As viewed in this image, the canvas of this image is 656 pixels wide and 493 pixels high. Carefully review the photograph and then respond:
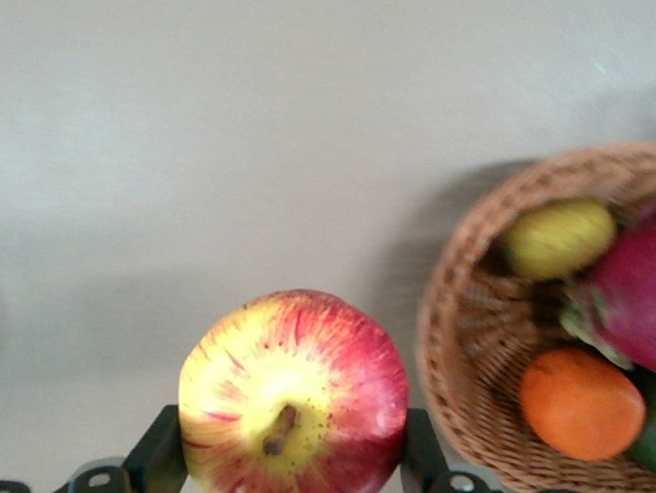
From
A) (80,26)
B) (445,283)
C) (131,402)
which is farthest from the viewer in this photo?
(131,402)

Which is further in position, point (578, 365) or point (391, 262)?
point (391, 262)

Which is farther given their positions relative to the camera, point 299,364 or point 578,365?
point 578,365

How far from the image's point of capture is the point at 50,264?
0.38 metres

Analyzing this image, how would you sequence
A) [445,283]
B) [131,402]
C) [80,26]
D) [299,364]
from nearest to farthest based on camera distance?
[299,364] → [445,283] → [80,26] → [131,402]

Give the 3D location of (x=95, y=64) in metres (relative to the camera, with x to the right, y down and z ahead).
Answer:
(-0.162, -0.127, 0.353)

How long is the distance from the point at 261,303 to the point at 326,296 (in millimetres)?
19

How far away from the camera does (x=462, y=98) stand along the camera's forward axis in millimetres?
359

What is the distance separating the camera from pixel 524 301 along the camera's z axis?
1.193 ft

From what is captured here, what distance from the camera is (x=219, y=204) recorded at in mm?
370

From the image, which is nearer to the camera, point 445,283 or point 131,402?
point 445,283

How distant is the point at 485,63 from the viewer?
355 mm

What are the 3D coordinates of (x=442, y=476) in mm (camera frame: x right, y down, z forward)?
(26, 53, 115)

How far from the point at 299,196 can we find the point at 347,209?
0.04 m

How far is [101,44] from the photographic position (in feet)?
1.15

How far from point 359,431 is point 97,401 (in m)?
0.33

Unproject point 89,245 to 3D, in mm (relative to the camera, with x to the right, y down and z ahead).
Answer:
(-177, 0, 374)

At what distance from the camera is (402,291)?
381 mm

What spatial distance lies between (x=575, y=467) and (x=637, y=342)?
119 mm

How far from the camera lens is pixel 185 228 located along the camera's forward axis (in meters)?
0.37

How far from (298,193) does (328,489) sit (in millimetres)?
259

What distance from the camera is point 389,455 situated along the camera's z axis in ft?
0.45

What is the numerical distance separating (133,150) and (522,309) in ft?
0.99
